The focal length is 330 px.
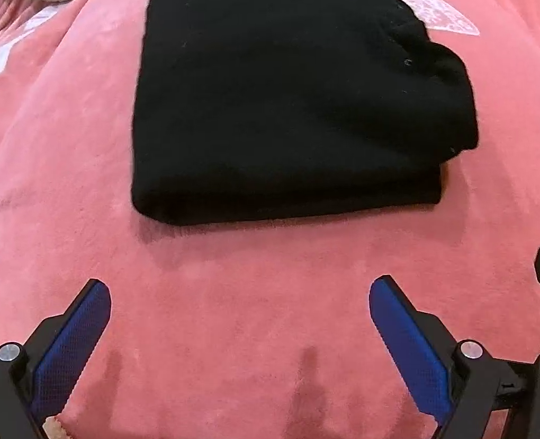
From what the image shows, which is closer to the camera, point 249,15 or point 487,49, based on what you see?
point 249,15

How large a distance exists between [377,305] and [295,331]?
0.063 metres

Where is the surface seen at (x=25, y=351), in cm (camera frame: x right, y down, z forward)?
(-6.2, 3.7, 6.3)

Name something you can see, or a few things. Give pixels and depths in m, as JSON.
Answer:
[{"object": "pink blanket", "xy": [239, 365], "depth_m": 0.158}]

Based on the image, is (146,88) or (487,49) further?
(487,49)

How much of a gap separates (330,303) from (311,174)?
68 mm

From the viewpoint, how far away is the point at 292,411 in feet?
0.484

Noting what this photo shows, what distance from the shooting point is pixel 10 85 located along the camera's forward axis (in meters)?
0.316

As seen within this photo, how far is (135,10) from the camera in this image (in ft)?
0.984

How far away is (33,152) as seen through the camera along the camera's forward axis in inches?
9.01

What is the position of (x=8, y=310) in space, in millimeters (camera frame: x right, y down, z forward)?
(-183, 71, 173)

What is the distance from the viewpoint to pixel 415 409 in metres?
0.144

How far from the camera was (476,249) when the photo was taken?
6.84 inches

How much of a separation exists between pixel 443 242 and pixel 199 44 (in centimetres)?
19.6

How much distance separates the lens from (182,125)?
0.168m

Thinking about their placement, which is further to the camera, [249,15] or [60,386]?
[249,15]

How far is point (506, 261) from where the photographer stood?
0.561 feet

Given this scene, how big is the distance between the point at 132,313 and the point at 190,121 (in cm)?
11.3
